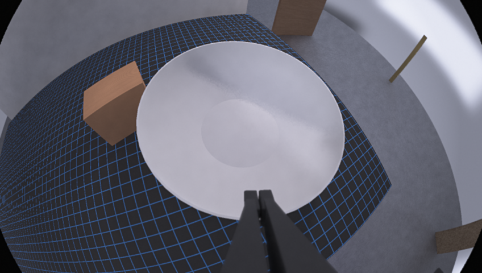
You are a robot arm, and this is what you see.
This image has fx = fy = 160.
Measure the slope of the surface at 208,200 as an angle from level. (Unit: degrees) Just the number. 54
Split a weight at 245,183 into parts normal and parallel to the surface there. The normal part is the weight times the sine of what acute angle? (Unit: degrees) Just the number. 61
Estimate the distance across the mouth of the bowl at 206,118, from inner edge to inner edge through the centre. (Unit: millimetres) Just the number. 255
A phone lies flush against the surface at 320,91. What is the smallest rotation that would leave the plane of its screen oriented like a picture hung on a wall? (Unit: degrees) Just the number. 7
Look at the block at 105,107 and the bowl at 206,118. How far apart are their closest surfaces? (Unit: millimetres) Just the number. 9
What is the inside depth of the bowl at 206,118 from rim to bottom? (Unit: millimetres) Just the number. 75
